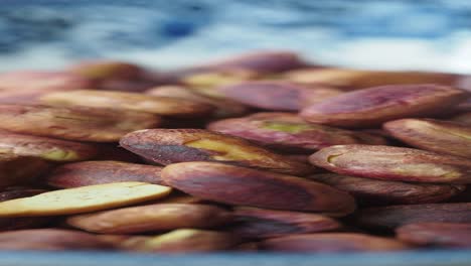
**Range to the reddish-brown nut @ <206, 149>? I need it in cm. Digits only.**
9.1

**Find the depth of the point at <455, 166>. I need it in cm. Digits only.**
9.0

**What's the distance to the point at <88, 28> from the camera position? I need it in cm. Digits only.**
11.5

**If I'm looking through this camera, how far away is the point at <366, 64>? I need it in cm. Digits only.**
10.9

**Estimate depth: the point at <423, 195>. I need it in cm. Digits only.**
8.8

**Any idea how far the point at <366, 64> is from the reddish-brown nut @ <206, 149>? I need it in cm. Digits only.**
2.6

